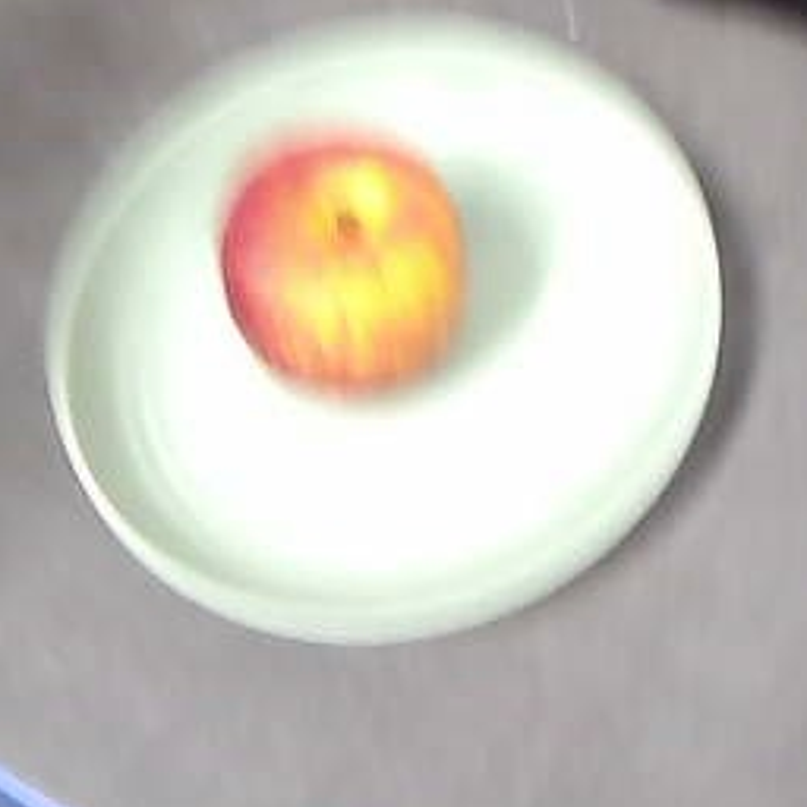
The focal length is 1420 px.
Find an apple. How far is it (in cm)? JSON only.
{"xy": [342, 266], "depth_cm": 37.5}
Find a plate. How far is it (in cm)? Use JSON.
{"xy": [587, 411], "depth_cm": 41.4}
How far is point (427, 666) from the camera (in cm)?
40.1
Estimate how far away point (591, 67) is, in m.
0.468
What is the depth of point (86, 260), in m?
0.438
